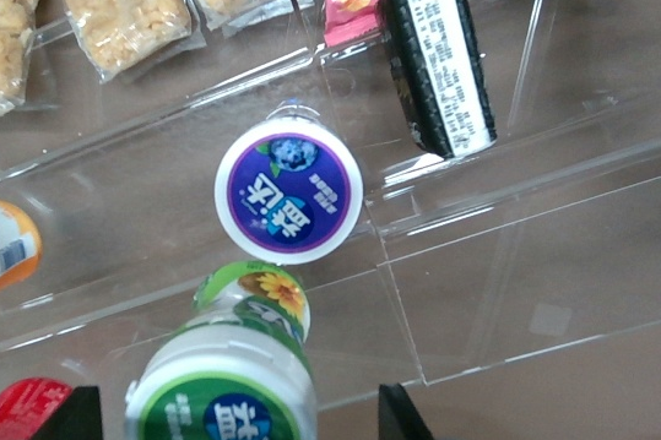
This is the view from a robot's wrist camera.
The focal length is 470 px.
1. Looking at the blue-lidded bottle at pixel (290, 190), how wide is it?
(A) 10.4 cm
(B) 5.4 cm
(B)
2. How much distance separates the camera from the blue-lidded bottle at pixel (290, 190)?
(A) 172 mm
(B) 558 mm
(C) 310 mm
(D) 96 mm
(A)
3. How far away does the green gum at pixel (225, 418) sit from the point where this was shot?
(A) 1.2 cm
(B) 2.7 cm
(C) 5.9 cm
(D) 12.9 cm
(D)
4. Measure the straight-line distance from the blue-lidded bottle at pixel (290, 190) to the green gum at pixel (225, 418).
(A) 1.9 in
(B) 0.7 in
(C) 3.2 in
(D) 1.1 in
(C)
